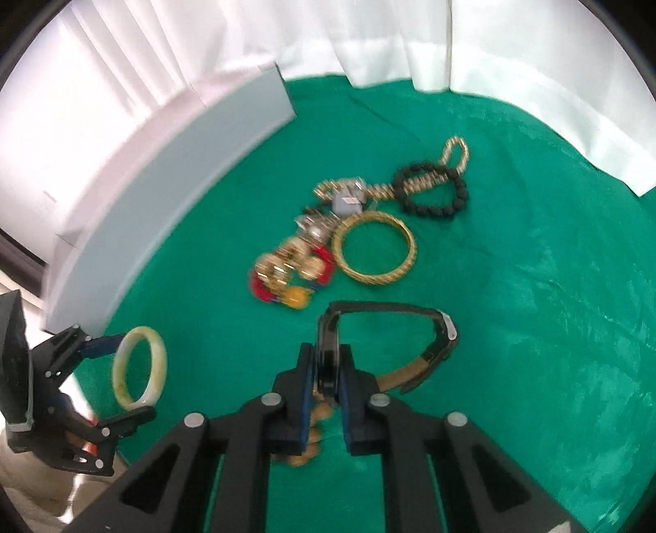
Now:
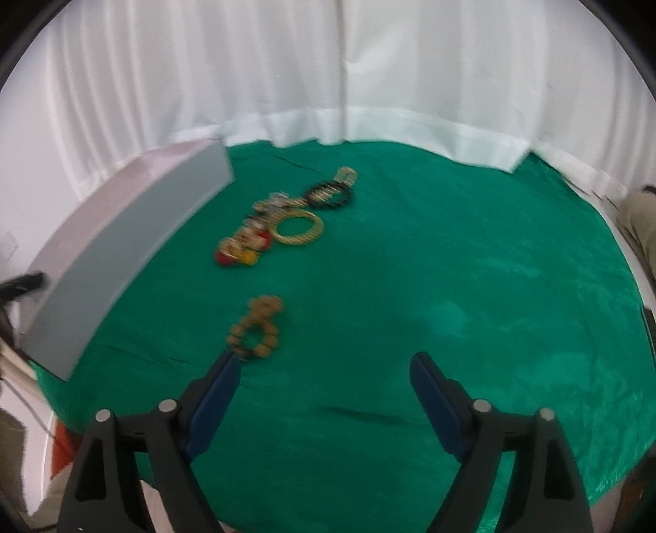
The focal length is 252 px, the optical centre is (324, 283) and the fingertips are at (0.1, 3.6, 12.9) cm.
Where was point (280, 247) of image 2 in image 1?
[346, 281]
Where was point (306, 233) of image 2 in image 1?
[387, 270]
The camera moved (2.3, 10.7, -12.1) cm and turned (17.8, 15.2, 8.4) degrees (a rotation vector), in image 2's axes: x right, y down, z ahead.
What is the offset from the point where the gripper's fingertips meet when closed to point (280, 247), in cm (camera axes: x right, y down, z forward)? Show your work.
Same point in image 1: (346, 281)
Lens distortion: small
With the camera's turn undone = (346, 281) rotated by (-17.8, -15.2, -8.4) degrees = (283, 364)
Parallax in y = 364 − 247 = 117 px
Pixels from centre = 364 − 283 = 81 px
Depth = (focal length × move down − pixels from centre × move ahead) ÷ parallax = (252 × 10.7 − 81 × (-12.1)) ÷ 117 = (2696.4 − (-980.1)) ÷ 117 = 3676.5 ÷ 117 = 31.4 cm
Right of the camera = (x − centre x) × depth ÷ focal length = (280 − 324) × 31.4 ÷ 252 = -5.5 cm
Down from the camera = (y − centre y) × depth ÷ focal length = (247 − 283) × 31.4 ÷ 252 = -4.5 cm
From the fingertips = (right, down, depth) − fingertips = (-5.5, -4.5, 31.4) − (0.1, 3.6, 12.9) = (-5.6, -8.1, 18.5) cm
If I closed now, would that point be between the fingertips? no
